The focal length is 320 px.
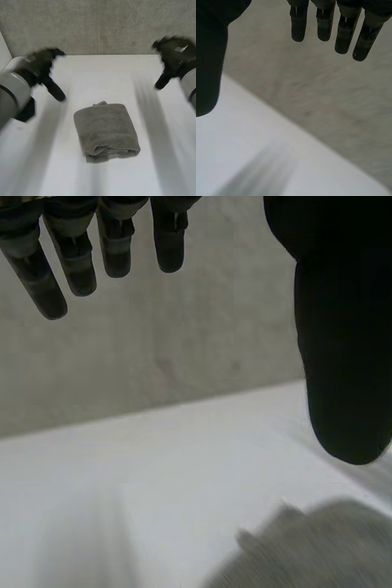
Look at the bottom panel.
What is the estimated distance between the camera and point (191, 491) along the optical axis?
45.4 centimetres

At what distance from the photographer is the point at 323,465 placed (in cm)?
49.9

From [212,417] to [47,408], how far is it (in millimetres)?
356

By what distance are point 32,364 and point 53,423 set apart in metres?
0.136

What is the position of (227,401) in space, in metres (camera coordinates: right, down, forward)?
(0.075, 0.023, 0.776)

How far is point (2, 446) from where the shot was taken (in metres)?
0.619

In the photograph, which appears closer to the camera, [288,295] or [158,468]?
[158,468]

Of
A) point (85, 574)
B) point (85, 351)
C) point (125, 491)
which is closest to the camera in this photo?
point (85, 574)

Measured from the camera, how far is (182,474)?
495mm

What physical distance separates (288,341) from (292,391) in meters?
0.135

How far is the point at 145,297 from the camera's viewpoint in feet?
2.248

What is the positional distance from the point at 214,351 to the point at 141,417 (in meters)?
0.236

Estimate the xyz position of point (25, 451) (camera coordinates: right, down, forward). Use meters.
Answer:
(-0.328, 0.114, 0.597)

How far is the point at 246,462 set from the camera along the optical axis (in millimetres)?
517

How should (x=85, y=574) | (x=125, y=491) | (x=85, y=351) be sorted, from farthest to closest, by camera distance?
(x=85, y=351) > (x=125, y=491) > (x=85, y=574)

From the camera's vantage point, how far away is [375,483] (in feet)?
1.457

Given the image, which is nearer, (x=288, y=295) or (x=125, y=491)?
(x=125, y=491)

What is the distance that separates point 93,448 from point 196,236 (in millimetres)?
487

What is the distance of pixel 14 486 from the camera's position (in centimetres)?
48.9

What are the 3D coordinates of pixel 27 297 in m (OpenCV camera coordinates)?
(-0.326, -0.184, 0.604)

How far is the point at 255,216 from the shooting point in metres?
0.718

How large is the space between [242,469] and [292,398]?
329 mm

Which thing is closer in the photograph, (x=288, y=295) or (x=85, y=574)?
(x=85, y=574)
